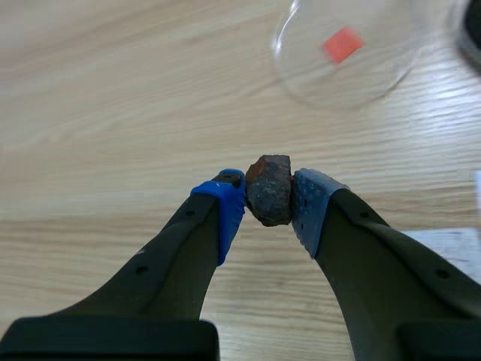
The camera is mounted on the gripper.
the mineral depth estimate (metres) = 0.131
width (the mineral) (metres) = 0.020
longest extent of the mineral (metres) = 0.034
